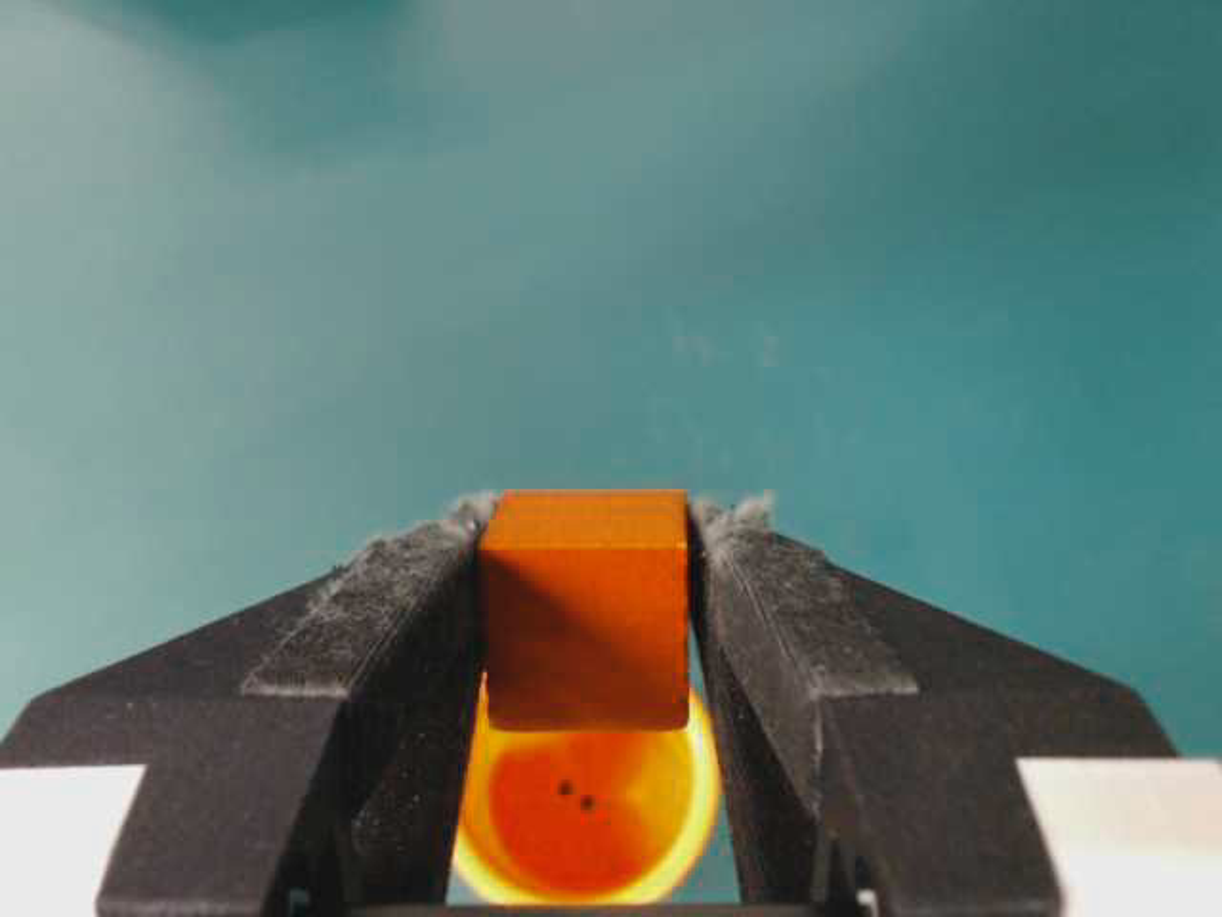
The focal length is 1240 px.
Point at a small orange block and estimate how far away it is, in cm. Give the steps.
Position in the image: (583, 568)
Opposite edges: (584, 491), (584, 728)
Apparent size = 728 − 491 = 237 px
Physical size ≈ 3.0 cm
Depth = focal length × physical size / apparent size = 1240 × 3.0 / 237 = 15.7 cm
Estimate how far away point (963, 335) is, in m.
0.341
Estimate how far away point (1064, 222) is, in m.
0.352
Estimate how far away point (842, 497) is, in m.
0.326
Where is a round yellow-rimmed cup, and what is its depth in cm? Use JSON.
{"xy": [575, 816], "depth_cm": 28.9}
